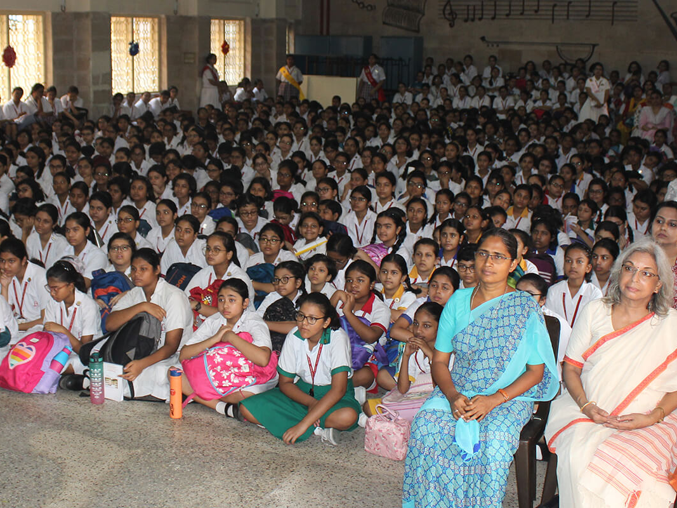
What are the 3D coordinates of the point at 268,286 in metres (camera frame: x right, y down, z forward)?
(-0.45, 0.21, 6.21)

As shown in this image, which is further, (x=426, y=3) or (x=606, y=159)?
(x=426, y=3)

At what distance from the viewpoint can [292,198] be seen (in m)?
7.94

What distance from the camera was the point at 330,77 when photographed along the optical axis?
59.3ft

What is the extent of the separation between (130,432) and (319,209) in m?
3.03

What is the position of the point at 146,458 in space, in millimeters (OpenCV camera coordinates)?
(-917, 976, 4563)

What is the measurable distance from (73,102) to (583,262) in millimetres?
11798

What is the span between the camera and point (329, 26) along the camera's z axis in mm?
22300

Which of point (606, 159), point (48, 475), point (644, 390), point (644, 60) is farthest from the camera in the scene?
point (644, 60)

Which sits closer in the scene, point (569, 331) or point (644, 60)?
point (569, 331)

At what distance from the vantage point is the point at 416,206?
278 inches

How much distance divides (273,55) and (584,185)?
12199 millimetres

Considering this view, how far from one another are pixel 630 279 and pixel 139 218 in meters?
4.90

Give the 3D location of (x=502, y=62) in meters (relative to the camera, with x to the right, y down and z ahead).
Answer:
(3.42, -4.00, 20.50)

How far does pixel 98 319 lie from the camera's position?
560 centimetres

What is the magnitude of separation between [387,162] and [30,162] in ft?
12.2

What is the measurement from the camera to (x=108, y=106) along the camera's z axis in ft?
54.2

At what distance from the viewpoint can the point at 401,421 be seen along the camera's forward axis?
15.2 feet

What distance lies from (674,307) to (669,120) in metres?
10.0

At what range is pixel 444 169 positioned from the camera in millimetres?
9005

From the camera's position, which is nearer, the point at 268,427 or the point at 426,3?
the point at 268,427

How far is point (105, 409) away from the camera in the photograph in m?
5.20

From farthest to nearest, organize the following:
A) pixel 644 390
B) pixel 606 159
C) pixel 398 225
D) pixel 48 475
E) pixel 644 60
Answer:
pixel 644 60, pixel 606 159, pixel 398 225, pixel 48 475, pixel 644 390
